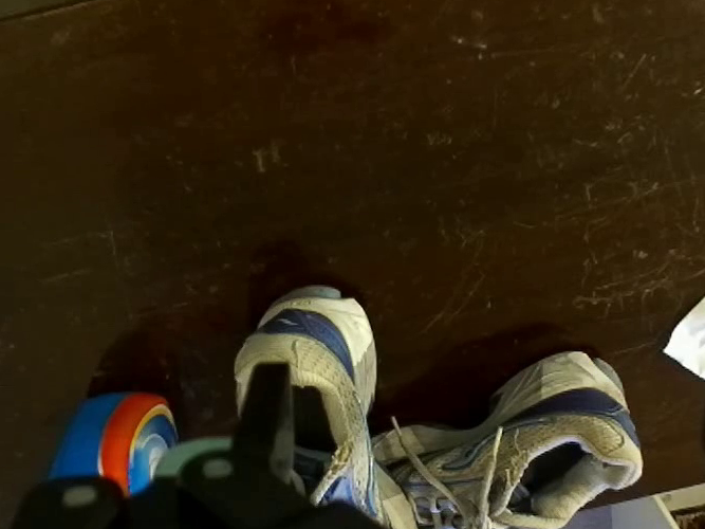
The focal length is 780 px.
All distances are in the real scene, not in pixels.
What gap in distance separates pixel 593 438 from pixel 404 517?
0.15 meters

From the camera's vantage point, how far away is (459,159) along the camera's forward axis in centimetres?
54.4

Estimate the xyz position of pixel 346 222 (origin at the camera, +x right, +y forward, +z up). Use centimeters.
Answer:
(-0.5, 55.5, 3.0)

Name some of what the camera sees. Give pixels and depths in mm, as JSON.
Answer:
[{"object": "dark table", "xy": [203, 150], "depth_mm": 531}]

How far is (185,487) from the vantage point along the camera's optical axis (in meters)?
0.11

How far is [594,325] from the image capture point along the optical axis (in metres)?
0.60

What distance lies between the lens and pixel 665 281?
589 mm

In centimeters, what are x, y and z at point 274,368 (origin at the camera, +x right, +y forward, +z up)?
(-1.5, 14.7, -2.0)

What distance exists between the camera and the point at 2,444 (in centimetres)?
60.4

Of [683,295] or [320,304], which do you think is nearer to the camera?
[320,304]

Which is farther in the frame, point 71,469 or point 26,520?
point 71,469

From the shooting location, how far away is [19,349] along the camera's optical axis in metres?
0.58

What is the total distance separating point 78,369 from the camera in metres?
0.59

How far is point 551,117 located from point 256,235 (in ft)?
0.73

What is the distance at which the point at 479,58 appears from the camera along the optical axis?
1.704 feet

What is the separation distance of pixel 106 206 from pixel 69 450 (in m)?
0.17

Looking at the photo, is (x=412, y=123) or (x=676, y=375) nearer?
(x=412, y=123)

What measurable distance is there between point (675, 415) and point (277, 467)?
587 millimetres
